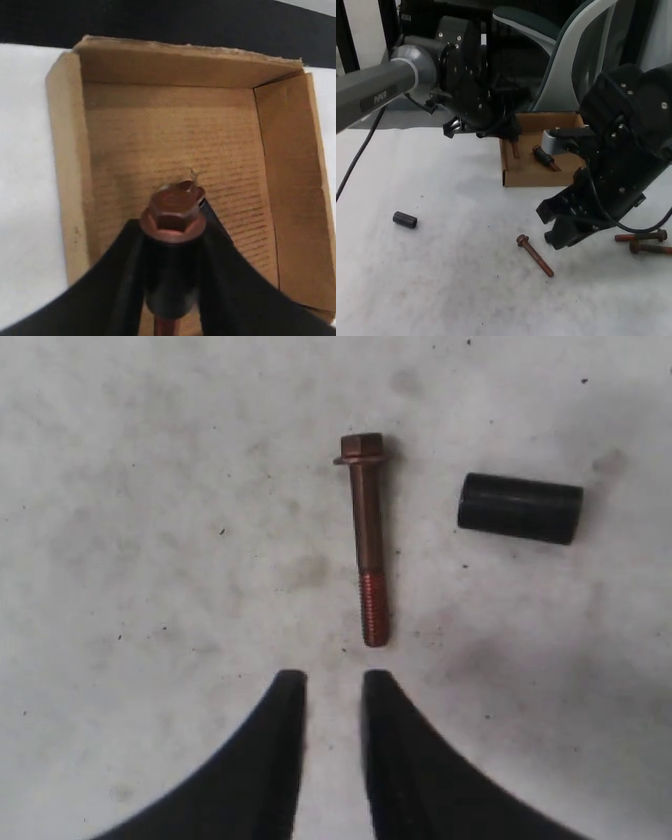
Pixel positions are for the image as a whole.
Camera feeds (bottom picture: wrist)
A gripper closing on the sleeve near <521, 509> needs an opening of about 17 mm.
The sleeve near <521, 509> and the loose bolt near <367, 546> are 50 mm apart.
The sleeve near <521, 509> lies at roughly 152 mm from the camera.
